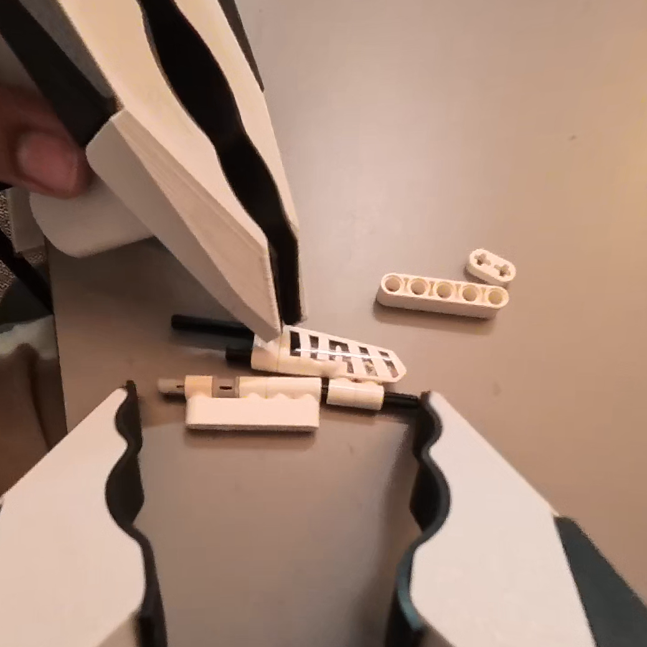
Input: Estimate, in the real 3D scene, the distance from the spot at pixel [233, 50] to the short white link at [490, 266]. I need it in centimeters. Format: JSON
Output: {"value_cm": 9.8}
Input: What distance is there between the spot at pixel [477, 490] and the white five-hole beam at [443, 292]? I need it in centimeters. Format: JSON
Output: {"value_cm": 8.8}
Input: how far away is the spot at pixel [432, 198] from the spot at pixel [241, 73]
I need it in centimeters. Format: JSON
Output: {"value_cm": 7.5}
